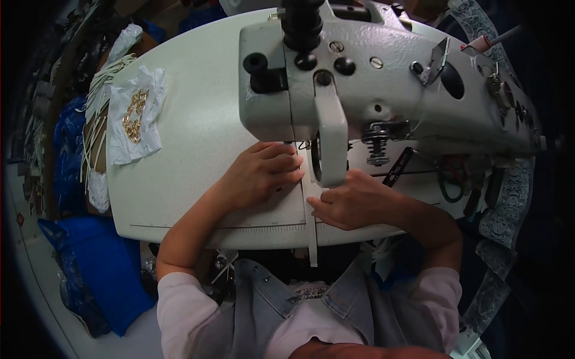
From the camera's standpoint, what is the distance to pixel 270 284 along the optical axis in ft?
0.992

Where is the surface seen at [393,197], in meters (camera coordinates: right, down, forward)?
(0.151, 0.024, 0.228)

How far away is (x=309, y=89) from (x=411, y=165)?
0.973 ft

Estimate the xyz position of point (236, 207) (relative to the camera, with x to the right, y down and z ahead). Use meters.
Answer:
(-0.073, 0.039, 0.256)

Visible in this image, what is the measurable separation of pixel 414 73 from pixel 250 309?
36.2cm

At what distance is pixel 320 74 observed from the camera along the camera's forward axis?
0.080m

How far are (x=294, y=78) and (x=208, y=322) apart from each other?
11.95 inches

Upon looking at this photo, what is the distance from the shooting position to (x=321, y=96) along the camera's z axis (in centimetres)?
8.2

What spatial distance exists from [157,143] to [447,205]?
64.7 cm

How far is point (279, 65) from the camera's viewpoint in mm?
81

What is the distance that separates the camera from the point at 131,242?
712 mm

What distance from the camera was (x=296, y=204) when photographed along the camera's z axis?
31.3cm

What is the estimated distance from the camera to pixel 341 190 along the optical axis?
0.231 meters

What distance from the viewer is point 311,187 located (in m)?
0.308

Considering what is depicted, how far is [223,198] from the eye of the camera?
254 millimetres

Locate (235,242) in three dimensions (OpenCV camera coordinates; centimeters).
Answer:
(-10.0, 12.1, 33.2)

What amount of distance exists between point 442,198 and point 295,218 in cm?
31.8

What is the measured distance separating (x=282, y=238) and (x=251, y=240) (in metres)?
0.058
